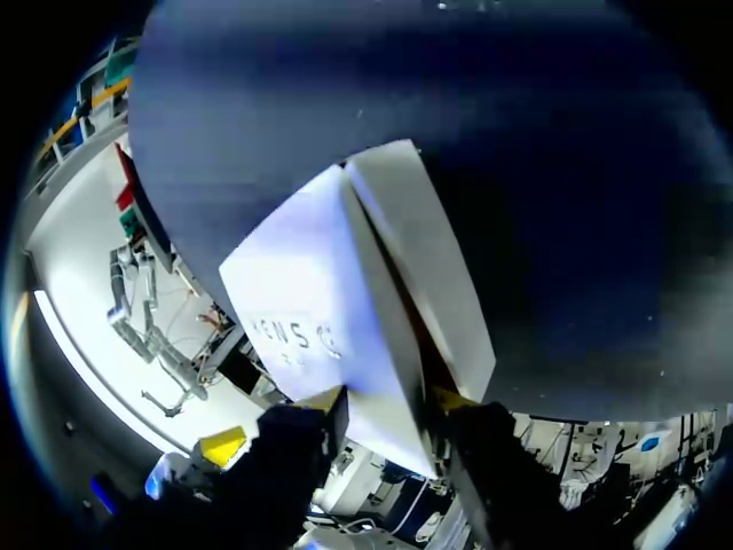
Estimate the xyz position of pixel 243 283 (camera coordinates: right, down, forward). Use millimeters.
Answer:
(-100, -7, 151)

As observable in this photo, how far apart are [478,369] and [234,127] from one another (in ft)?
0.689

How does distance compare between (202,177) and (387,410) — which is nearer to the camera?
(387,410)

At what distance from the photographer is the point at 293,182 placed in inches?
4.83

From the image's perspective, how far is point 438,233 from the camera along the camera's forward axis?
87 millimetres

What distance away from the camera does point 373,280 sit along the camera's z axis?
74 millimetres

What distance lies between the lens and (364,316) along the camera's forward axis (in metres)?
0.079

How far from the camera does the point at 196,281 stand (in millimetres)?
2110

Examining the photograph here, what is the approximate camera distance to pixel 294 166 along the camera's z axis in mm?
114

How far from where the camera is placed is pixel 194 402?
212.7cm

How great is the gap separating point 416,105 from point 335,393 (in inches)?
4.72

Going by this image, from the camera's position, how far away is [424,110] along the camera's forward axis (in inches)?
2.65

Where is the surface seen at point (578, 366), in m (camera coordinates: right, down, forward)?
(0.123, 0.045, 0.109)

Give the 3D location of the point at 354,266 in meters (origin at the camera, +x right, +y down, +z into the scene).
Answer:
(-0.009, -0.008, 0.072)

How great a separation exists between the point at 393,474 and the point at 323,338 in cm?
333.9

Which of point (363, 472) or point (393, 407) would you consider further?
point (363, 472)

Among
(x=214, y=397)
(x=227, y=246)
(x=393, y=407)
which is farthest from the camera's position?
(x=214, y=397)

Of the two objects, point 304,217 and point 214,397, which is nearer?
point 304,217

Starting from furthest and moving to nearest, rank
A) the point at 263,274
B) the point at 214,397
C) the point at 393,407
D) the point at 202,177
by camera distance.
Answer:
the point at 214,397 → the point at 202,177 → the point at 263,274 → the point at 393,407

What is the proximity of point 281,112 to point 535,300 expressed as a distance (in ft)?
0.527

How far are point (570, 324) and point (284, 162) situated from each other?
180 mm

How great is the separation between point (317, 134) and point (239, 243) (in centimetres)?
17.2

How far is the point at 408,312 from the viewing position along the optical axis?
0.276 feet
